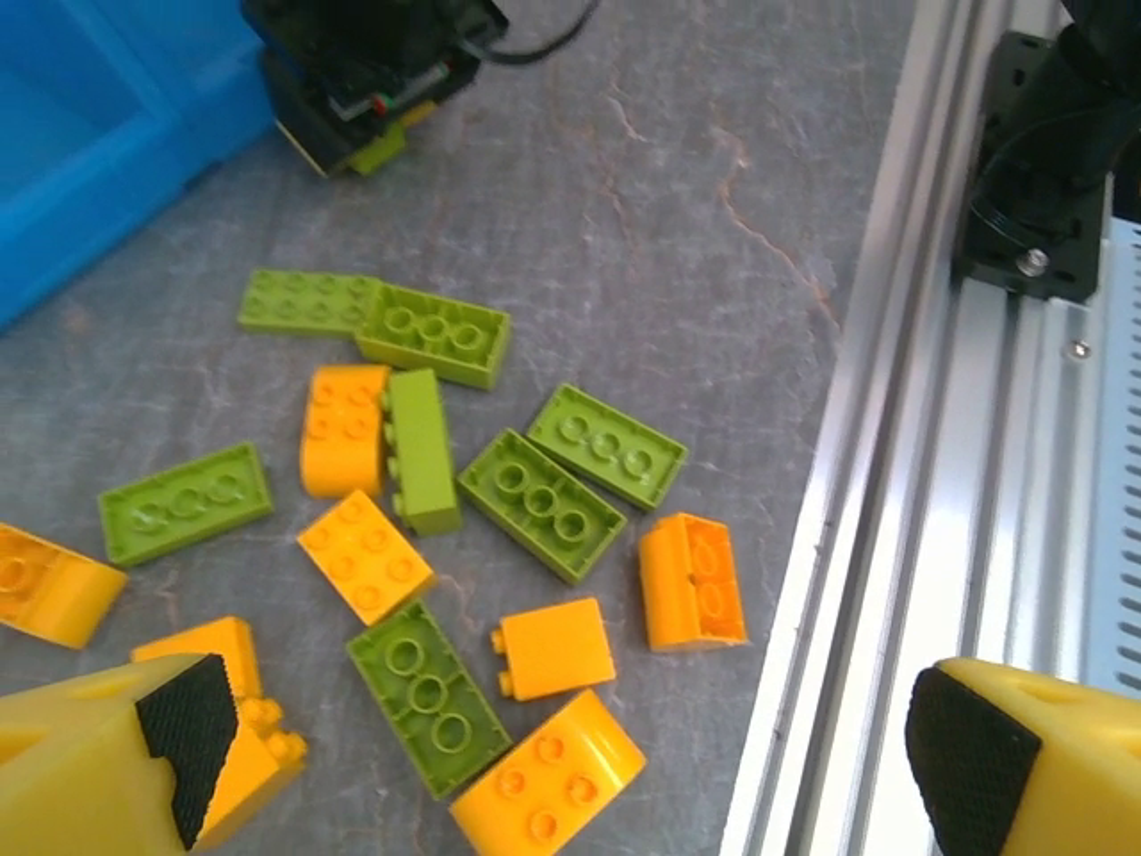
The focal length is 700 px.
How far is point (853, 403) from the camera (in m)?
0.33
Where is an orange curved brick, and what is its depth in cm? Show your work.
Position in the image: (544, 776)
Endpoints: (514, 750), (583, 827)
Span in pixels = √((583 - 514)² + (827 - 750)²) = 103 px
Actual span ≈ 3.2 cm
Depth = focal length × actual span / span in pixels = 700 × 3.2 / 103 = 21.7 cm
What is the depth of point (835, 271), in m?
0.36
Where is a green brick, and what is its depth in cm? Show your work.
Position in the image: (430, 692)
Endpoints: (390, 723), (468, 673)
Span in pixels = √((468 - 390)² + (723 - 673)²) = 93 px
Actual span ≈ 3.2 cm
Depth = focal length × actual span / span in pixels = 700 × 3.2 / 93 = 24.1 cm
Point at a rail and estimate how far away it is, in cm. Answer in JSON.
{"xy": [927, 448], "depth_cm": 32.6}
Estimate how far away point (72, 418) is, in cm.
31.9
